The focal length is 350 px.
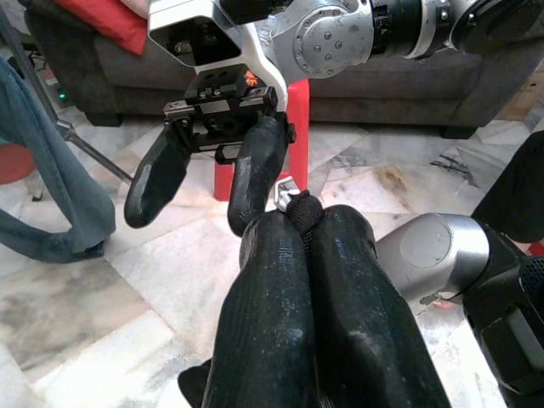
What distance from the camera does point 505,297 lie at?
0.262m

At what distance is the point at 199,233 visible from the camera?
44.35 inches

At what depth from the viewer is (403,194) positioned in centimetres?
128.9

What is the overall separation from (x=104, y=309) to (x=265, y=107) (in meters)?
0.955

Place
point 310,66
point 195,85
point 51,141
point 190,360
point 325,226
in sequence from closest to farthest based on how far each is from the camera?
1. point 325,226
2. point 195,85
3. point 310,66
4. point 51,141
5. point 190,360

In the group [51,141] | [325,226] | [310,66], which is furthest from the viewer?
[51,141]

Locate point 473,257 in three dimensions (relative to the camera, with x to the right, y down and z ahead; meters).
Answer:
(0.172, 0.047, 0.302)

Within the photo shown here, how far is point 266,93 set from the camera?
212mm

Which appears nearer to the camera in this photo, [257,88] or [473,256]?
[257,88]

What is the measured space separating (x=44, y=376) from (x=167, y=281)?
36.2 cm

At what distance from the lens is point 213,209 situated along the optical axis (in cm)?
119.1

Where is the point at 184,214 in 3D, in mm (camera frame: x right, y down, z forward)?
(-308, 37, 1174)

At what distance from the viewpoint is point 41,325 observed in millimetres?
938

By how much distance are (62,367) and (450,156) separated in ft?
4.978

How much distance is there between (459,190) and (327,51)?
4.065 ft

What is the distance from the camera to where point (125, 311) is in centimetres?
96.0

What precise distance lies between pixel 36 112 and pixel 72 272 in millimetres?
582

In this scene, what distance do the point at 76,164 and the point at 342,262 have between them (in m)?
0.840

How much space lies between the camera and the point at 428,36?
10.83 inches

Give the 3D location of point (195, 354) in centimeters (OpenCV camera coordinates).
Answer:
(-20.8, 39.0, 89.2)

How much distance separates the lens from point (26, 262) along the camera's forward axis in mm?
1052

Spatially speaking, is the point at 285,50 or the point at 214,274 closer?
the point at 285,50

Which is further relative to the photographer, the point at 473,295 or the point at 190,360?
the point at 190,360
